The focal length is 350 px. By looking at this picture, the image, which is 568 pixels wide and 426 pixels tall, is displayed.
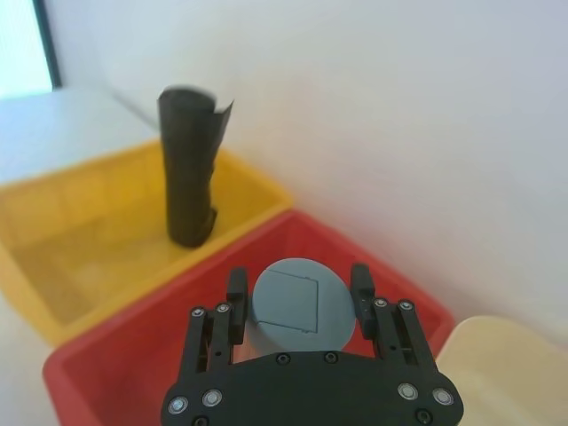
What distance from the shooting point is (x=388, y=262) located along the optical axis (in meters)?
0.358

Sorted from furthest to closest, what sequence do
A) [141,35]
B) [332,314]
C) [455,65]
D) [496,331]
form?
[141,35] > [496,331] > [455,65] > [332,314]

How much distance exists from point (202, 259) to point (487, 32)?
258mm

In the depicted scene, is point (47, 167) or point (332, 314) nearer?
point (332, 314)

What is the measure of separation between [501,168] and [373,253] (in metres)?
0.151

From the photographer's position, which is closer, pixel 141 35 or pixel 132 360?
pixel 132 360

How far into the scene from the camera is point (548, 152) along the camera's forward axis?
231 mm

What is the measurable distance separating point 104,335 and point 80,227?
0.625 feet

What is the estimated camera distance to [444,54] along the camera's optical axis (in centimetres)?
24.9

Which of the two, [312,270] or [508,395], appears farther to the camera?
[508,395]

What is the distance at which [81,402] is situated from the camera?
19.1cm

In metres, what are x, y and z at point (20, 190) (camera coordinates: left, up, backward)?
(0.239, 0.020, -0.311)

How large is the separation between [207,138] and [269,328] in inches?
7.52

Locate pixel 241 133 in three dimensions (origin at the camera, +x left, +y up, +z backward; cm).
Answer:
(5.4, 9.8, -43.1)

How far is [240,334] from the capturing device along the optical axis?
0.141 meters

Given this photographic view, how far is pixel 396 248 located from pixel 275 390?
27.0 centimetres

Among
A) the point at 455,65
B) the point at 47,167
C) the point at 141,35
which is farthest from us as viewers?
the point at 141,35

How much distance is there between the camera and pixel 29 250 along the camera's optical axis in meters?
0.336

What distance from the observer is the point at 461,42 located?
0.239m

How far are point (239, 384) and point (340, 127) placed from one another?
0.896 feet

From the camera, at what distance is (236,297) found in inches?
6.04

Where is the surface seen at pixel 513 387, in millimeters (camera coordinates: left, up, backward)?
(-188, -144, -284)

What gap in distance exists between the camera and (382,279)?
29.8cm
